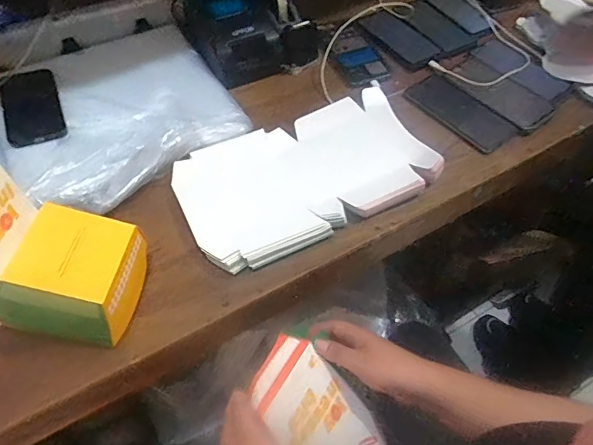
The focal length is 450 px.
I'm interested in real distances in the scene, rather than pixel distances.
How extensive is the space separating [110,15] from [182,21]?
108mm

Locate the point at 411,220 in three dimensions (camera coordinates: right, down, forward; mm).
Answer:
(149, -2, 586)

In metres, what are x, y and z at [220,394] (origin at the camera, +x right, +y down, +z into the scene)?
(-0.144, 0.327, 0.862)

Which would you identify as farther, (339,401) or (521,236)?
(521,236)

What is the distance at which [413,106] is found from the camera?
681mm

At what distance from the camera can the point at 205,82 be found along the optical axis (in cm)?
69.3

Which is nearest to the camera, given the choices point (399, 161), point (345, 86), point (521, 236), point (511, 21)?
point (399, 161)

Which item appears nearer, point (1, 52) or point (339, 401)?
point (339, 401)

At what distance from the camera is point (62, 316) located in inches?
16.55

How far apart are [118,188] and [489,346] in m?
1.06

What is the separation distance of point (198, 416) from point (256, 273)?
1.574ft

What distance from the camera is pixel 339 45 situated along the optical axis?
2.499 ft

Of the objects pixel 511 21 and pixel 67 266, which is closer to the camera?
pixel 67 266

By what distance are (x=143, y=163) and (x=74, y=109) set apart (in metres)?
0.17

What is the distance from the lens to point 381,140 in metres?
0.62

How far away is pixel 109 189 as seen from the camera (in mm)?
559

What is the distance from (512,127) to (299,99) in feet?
1.05

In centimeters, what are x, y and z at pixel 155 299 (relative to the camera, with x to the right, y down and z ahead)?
(-15.9, 8.6, 51.1)

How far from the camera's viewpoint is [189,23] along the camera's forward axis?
71.3cm

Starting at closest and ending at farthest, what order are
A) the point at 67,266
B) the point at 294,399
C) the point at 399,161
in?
the point at 67,266 → the point at 294,399 → the point at 399,161

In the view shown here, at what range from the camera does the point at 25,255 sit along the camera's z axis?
1.358 feet

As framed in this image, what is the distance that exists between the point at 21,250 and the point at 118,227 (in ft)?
0.28

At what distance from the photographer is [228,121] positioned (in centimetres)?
63.6
